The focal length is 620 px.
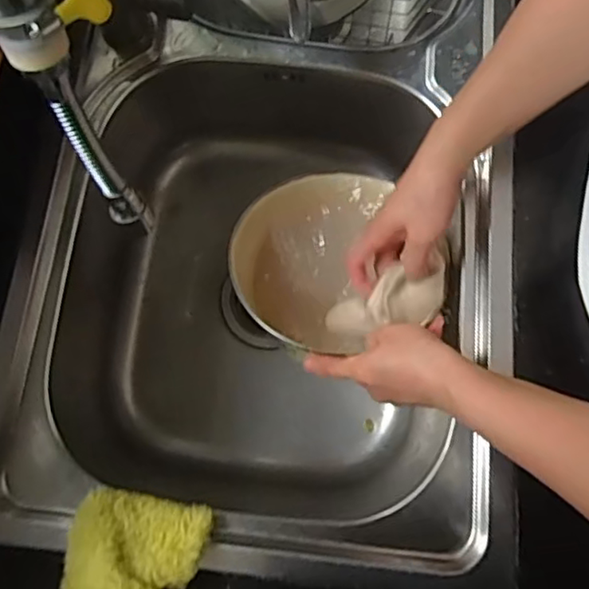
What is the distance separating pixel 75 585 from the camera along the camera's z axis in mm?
442

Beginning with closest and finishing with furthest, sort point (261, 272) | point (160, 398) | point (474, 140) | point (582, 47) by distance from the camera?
point (582, 47) → point (474, 140) → point (261, 272) → point (160, 398)

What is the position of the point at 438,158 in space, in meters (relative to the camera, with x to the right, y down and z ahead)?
(0.108, -0.103, 0.453)

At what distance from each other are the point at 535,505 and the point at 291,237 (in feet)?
0.995

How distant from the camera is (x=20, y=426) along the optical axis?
49.9 cm

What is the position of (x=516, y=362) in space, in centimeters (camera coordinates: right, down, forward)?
(17.1, 5.0, 49.6)

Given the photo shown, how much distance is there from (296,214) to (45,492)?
12.60 inches

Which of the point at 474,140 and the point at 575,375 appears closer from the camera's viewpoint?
the point at 474,140

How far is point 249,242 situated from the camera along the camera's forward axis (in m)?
0.605

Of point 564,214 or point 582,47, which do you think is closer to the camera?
point 582,47

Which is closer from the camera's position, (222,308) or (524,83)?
(524,83)

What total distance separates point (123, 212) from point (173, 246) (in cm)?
32.5

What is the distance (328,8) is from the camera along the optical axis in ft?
2.002

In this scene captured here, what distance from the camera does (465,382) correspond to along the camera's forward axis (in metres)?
0.437

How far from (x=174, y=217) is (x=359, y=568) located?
0.403 metres

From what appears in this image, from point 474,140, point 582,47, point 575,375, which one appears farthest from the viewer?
point 575,375

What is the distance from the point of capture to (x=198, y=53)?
1.845 ft

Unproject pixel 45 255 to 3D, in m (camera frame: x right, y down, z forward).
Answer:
(-0.211, -0.034, 0.518)

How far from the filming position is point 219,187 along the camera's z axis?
27.63 inches

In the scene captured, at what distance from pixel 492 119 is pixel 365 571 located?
33.5 centimetres

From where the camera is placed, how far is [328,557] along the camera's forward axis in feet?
1.565

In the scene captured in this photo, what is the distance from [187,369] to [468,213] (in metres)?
0.343

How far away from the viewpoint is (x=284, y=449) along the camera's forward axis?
658 millimetres
